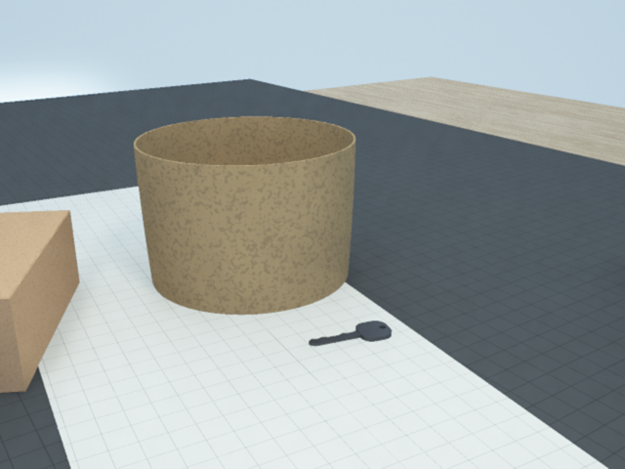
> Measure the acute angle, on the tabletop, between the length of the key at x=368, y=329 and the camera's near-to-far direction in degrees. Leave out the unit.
69
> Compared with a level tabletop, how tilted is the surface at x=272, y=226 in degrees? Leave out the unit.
88
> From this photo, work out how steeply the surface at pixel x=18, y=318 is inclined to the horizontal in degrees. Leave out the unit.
89
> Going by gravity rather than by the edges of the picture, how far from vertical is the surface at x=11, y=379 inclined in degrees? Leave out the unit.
0
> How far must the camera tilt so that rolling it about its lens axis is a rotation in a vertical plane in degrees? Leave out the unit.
21
